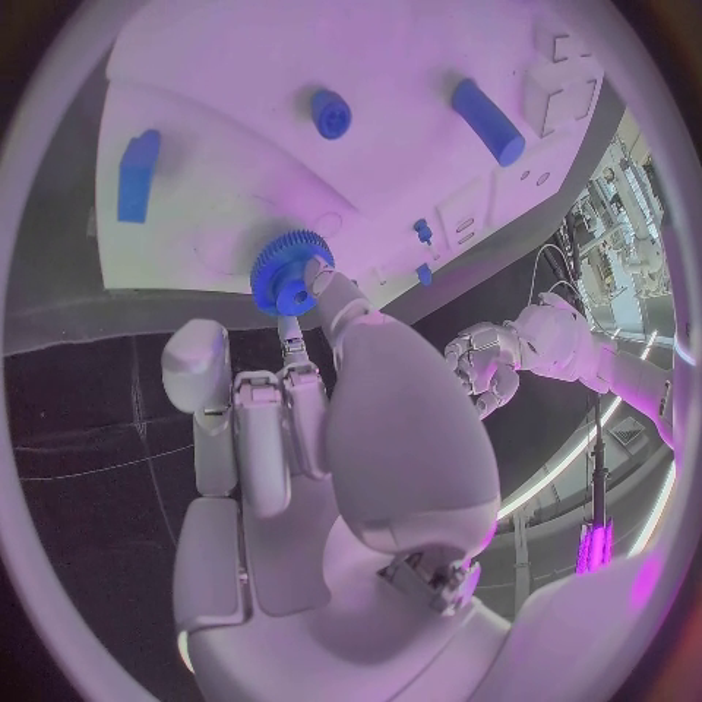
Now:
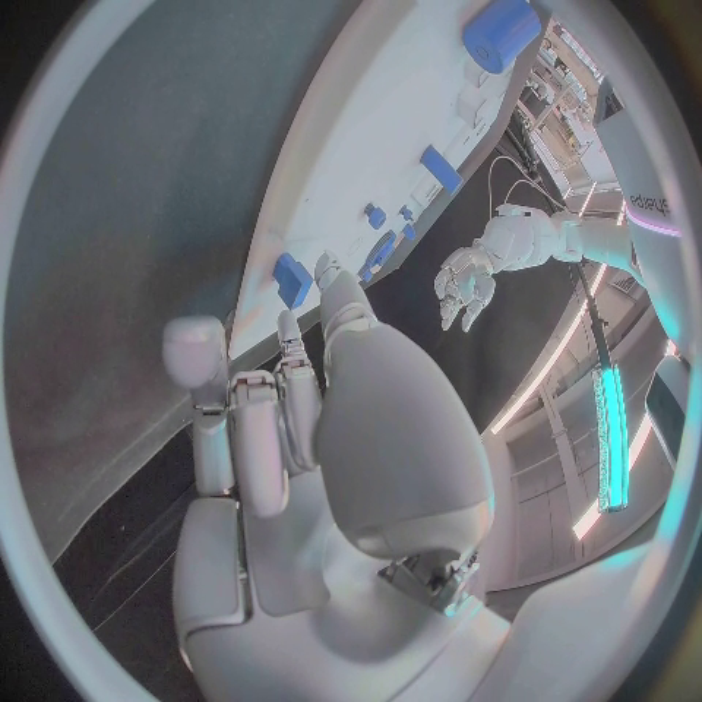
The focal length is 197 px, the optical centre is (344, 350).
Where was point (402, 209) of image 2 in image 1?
[420, 223]
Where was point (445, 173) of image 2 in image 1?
[497, 118]
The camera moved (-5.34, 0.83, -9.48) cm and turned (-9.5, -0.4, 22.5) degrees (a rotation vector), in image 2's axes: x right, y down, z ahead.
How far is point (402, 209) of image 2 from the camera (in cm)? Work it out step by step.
Same point in image 1: (420, 223)
Lens distortion: too large to triangulate
Depth ≈ 24.1 cm
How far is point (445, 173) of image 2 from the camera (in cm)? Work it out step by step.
Same point in image 1: (497, 118)
Lens distortion: too large to triangulate
Depth ≈ 12.6 cm
